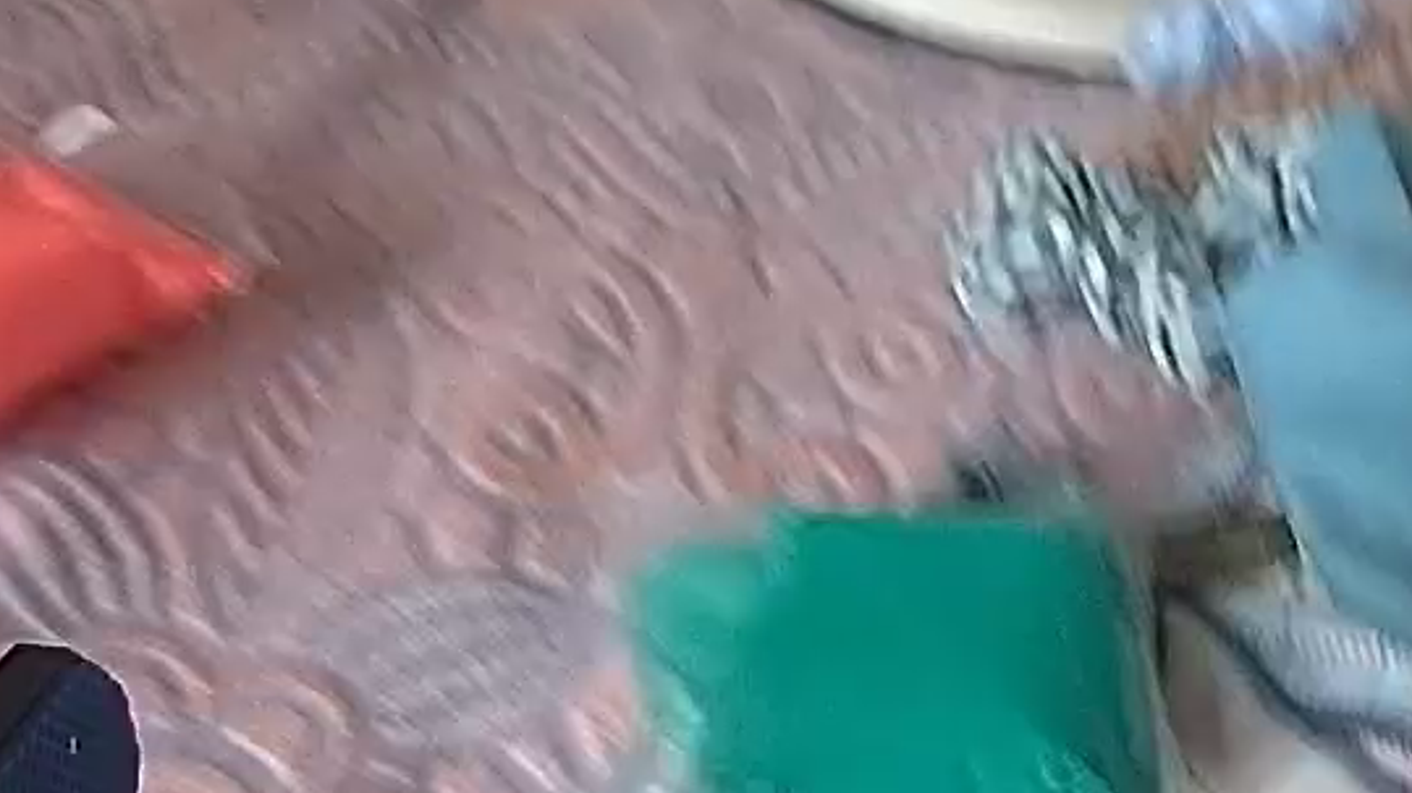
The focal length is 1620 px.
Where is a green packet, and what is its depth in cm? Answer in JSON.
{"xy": [891, 679], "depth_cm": 15.3}
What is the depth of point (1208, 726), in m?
0.185
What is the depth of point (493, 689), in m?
0.186
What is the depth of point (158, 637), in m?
0.183
